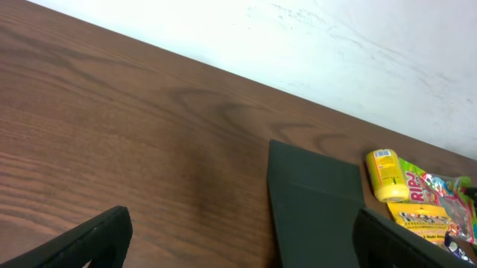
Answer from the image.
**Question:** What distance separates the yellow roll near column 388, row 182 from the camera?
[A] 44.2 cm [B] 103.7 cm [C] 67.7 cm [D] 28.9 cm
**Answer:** A

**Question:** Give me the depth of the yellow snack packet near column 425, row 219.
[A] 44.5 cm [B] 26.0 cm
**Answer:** A

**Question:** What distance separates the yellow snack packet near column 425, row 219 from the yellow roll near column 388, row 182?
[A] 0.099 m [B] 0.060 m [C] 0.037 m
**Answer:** A

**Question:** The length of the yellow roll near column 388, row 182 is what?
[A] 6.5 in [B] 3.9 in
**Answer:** B

